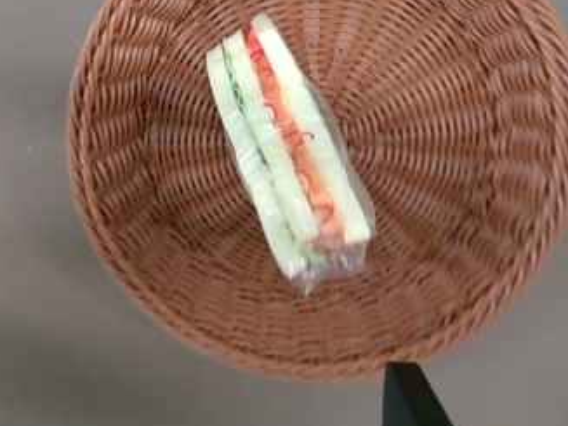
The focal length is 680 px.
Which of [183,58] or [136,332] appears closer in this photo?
[183,58]

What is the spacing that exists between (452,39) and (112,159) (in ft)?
0.71

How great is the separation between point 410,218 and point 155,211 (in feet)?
0.54

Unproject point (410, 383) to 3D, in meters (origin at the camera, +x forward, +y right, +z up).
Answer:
(0.138, 0.025, -0.033)

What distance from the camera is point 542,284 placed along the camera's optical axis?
46.9cm

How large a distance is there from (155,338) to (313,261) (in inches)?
8.13

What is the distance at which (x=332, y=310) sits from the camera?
454mm

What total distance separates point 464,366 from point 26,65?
363 mm

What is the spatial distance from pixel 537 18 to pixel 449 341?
0.19 m

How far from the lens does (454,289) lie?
0.43 m

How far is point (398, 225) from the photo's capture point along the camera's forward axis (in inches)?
17.34

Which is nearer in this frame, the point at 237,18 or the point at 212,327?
the point at 237,18

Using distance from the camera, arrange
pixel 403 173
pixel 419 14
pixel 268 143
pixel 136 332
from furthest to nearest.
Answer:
pixel 136 332
pixel 403 173
pixel 419 14
pixel 268 143

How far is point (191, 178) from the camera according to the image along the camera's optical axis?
435 mm

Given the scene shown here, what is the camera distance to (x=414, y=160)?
0.43 m

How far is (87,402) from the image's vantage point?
19.99 inches

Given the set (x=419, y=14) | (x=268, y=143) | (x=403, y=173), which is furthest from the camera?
(x=403, y=173)

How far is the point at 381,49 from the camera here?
398 mm

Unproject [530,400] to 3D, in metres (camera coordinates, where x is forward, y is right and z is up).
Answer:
(0.498, 0.173, -0.131)

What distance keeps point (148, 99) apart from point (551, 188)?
0.801ft

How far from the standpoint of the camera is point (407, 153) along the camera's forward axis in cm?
42.4

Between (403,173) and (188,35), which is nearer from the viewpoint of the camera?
(188,35)

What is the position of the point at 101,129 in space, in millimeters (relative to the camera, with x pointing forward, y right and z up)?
(392, -109, 50)
